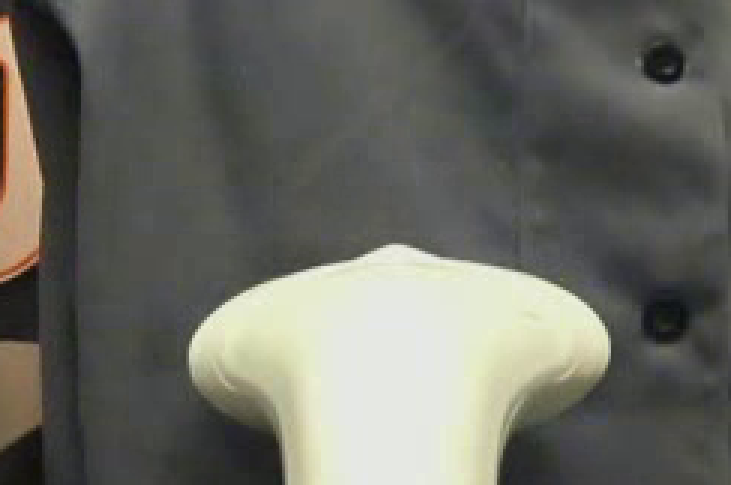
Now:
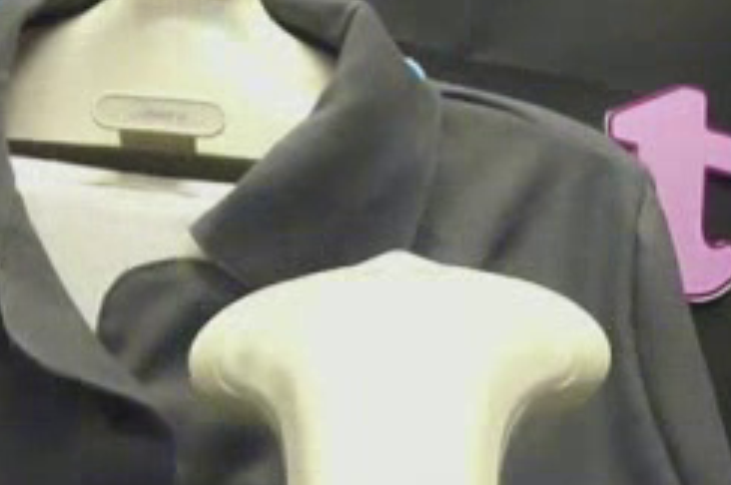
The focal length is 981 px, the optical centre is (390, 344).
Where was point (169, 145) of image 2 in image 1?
out of view
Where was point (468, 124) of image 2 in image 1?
out of view
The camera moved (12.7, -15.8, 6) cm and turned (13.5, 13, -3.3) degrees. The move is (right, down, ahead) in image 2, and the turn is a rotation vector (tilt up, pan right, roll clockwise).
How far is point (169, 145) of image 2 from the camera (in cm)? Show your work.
Same point in image 1: out of view, so can't triangulate
Estimated depth ≈ 38.9 cm
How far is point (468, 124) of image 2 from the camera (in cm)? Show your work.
Same point in image 1: out of view, so can't triangulate
Estimated depth ≈ 42.5 cm
